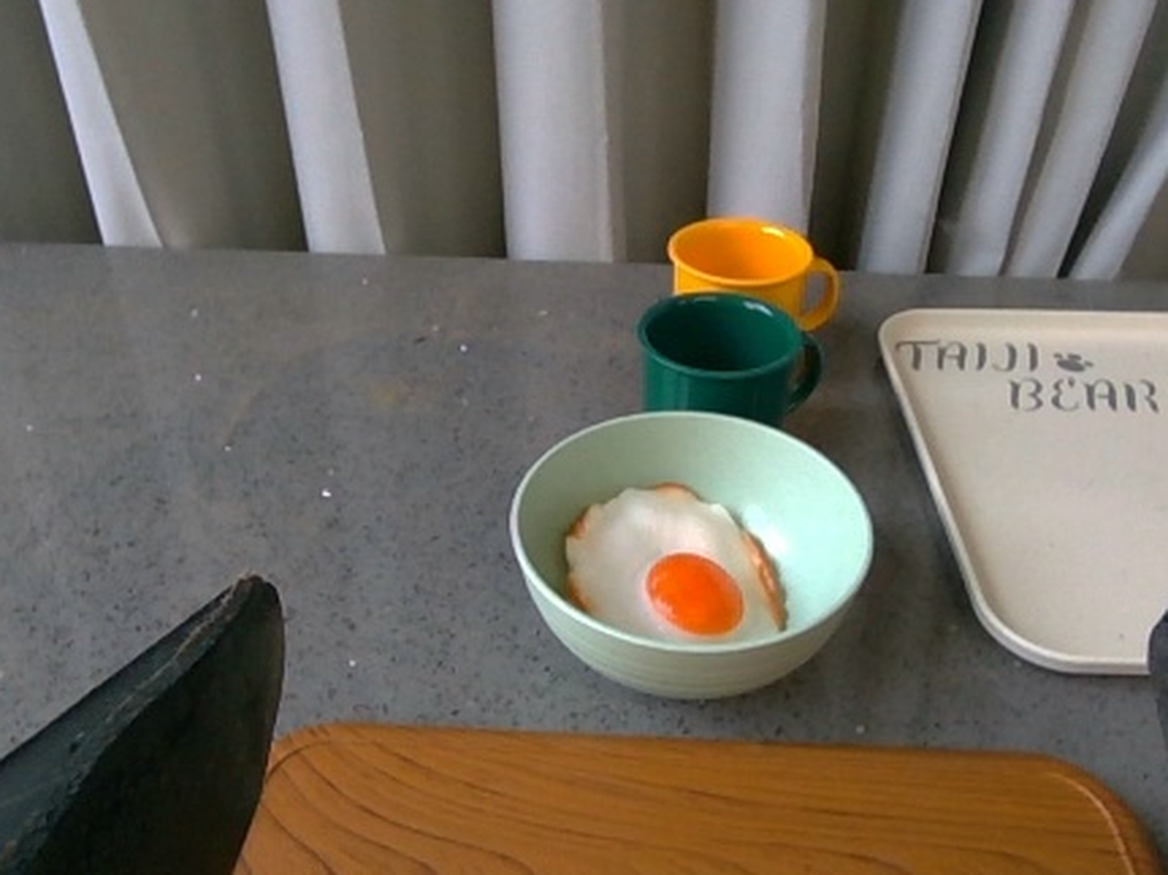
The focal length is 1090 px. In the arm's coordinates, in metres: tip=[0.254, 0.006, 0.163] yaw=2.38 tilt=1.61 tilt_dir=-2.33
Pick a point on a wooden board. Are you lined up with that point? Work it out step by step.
Wooden board: pixel (429, 873)
Where the gripper would land if lowered vertically: below the picture
Error right in the picture ≈ -0.055 m
Error up in the picture ≈ 0.136 m
Picture right, in the arm's axes = (cos(yaw), sin(yaw)) = (cos(2.38), sin(2.38)) = (-0.724, 0.690)
Picture up, in the arm's axes = (-sin(yaw), cos(yaw)) = (-0.690, -0.724)
Move = error right * picture right + error up * picture up = -0.055 * (-0.724, 0.690) + 0.136 * (-0.690, -0.724) = (-0.054, -0.136) m
Target = tip + move = (0.254, 0.006) + (-0.054, -0.136) = (0.200, -0.130) m
Distance to move = sqrt((-0.054)^2 + (-0.136)^2) = 0.146 m
Lined up (within 0.02 m)? 0.146 >= 0.02, so no
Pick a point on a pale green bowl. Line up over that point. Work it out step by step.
Pale green bowl: pixel (795, 502)
Where the gripper would land if lowered vertically: below the picture
Error right in the picture ≈ 0.072 m
Error up in the picture ≈ 0.283 m
Picture right, in the arm's axes = (cos(yaw), sin(yaw)) = (cos(2.38), sin(2.38)) = (-0.724, 0.690)
Picture up, in the arm's axes = (-sin(yaw), cos(yaw)) = (-0.690, -0.724)
Move = error right * picture right + error up * picture up = 0.072 * (-0.724, 0.690) + 0.283 * (-0.690, -0.724) = (-0.247, -0.155) m
Target = tip + move = (0.254, 0.006) + (-0.247, -0.155) = (0.007, -0.149) m
Distance to move = sqrt((-0.247)^2 + (-0.155)^2) = 0.292 m
Lined up before moving (within 0.02 m)? 0.292 >= 0.02, so no
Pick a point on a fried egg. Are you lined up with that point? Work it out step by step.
Fried egg: pixel (662, 564)
Where the gripper would land if lowered vertically: below the picture
Error right in the picture ≈ 0.018 m
Error up in the picture ≈ 0.253 m
Picture right, in the arm's axes = (cos(yaw), sin(yaw)) = (cos(2.38), sin(2.38)) = (-0.724, 0.690)
Picture up, in the arm's axes = (-sin(yaw), cos(yaw)) = (-0.690, -0.724)
Move = error right * picture right + error up * picture up = 0.018 * (-0.724, 0.690) + 0.253 * (-0.690, -0.724) = (-0.188, -0.171) m
Target = tip + move = (0.254, 0.006) + (-0.188, -0.171) = (0.066, -0.165) m
Distance to move = sqrt((-0.188)^2 + (-0.171)^2) = 0.254 m
Lined up (within 0.02 m)? 0.254 >= 0.02, so no
